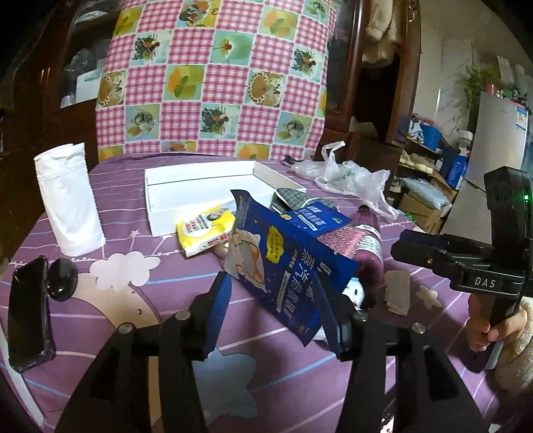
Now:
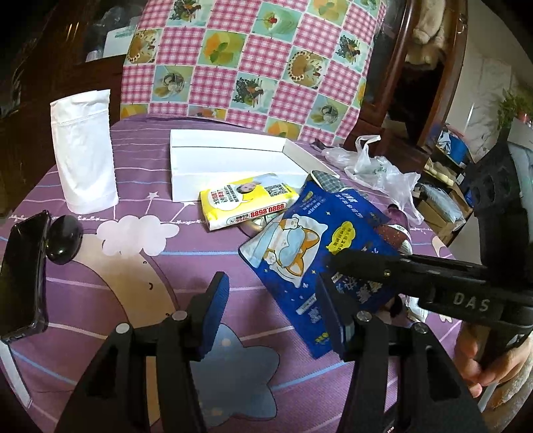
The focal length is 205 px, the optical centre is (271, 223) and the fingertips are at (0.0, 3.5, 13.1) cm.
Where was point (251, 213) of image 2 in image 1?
[220, 236]
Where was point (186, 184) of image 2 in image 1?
[162, 219]
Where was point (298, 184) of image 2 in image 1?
[267, 203]
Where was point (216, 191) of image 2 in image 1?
[189, 221]
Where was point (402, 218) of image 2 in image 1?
[372, 217]
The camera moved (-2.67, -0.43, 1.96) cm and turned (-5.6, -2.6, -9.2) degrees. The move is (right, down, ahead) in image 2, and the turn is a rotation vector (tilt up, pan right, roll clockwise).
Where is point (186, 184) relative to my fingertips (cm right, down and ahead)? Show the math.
Same point in image 1: (162, 219)
Lens distortion: too large to triangulate
Depth by eye ≈ 22.2 cm
Right of the camera ≈ -10.0 cm
Down from the camera ≈ -4.6 cm
From the fingertips = (right, down, depth) - fingertips = (-10.0, -4.6, 22.2) - (0.0, 3.5, 13.1) = (-10.0, -8.1, 9.1) cm
Would the fingertips close on that exact spot? no
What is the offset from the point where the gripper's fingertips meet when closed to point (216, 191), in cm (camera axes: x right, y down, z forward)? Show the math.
Same point in image 1: (189, 221)
Lens distortion: too large to triangulate
Depth by eye ≈ 22.3 cm
Right of the camera ≈ -6.2 cm
Down from the camera ≈ -3.7 cm
From the fingertips = (right, down, depth) - fingertips = (-6.2, -3.7, 22.3) - (0.0, 3.5, 13.1) = (-6.2, -7.2, 9.2) cm
Would the fingertips close on that exact spot? no
